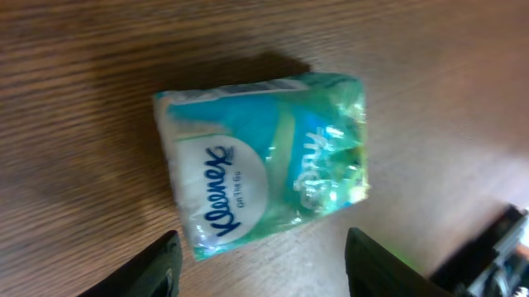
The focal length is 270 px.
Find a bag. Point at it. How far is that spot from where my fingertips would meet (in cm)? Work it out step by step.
Where the fingertips would meet: at (262, 243), depth ~ 9.5 cm
Bag: at (263, 139), depth ~ 7.8 cm
Ahead = object depth - fingertip depth = 7.8 - 9.5 = -1.7 cm
Right of the fingertips ~ 0.0 cm
Down from the fingertips ~ -3.6 cm
Straight-line distance = sqrt(ahead**2 + right**2 + down**2) = sqrt((-1.7)**2 + 0.0**2 + (-3.6)**2) = 4.0 cm
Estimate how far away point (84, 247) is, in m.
0.092
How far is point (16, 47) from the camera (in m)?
0.068
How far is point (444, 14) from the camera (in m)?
0.154
